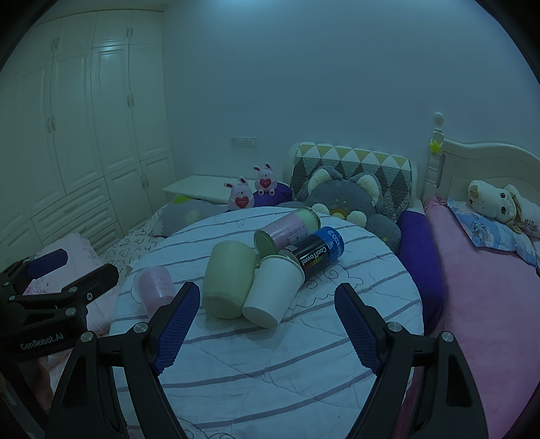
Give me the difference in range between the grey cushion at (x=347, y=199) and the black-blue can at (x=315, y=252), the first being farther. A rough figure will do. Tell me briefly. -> 0.57 m more distance.
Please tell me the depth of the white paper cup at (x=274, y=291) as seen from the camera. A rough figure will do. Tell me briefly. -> That's 0.26 m.
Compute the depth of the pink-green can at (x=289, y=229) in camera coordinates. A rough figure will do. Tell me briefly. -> 0.38 m from the camera.
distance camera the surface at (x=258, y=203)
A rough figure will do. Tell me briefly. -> It's about 0.95 m away.
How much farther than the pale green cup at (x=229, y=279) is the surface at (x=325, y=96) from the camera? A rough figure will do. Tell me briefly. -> The surface at (x=325, y=96) is 0.73 m farther back.
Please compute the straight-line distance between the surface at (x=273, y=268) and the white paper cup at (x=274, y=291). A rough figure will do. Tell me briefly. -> My estimate is 0.03 m.
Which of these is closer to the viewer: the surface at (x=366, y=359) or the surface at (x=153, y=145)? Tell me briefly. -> the surface at (x=366, y=359)
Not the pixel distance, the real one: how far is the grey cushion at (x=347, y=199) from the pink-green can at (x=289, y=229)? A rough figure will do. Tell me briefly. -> 0.63 m or so.
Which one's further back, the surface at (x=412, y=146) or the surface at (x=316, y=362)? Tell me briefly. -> The surface at (x=412, y=146), I'd say.
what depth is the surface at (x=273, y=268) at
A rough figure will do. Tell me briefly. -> I'd say 0.29 m.
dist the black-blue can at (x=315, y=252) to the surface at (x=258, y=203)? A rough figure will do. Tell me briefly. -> I'd say 0.65 m.
